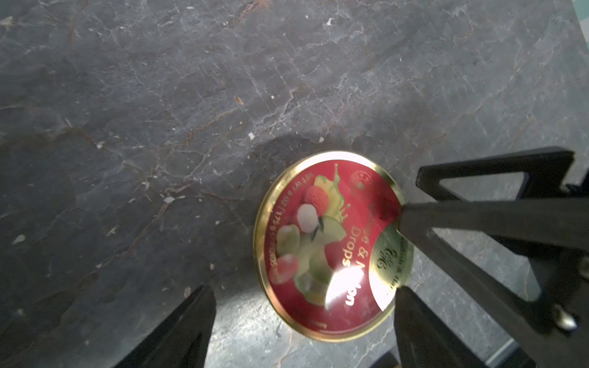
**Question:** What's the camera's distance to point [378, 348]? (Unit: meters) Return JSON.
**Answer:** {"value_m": 0.174}

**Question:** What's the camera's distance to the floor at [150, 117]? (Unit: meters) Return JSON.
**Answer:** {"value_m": 0.143}

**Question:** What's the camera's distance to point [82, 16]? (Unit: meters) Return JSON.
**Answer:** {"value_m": 0.136}

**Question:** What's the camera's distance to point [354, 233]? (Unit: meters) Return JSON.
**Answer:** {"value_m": 0.131}

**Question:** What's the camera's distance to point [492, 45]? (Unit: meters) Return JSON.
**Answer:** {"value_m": 0.230}

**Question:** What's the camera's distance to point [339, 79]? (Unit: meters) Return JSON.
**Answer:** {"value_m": 0.179}

